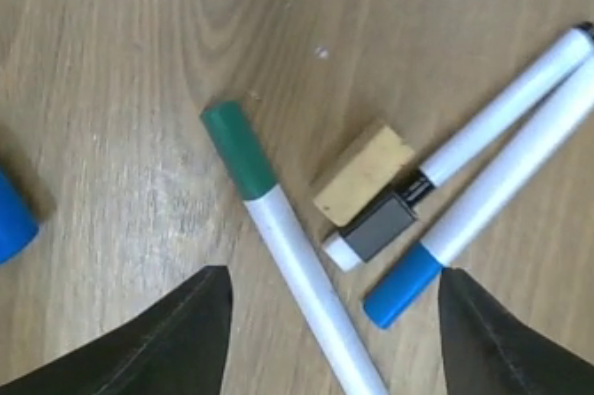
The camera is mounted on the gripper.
| the tan block distance along gripper axis | 2 inches |
| lateral correction for the tan block | right |
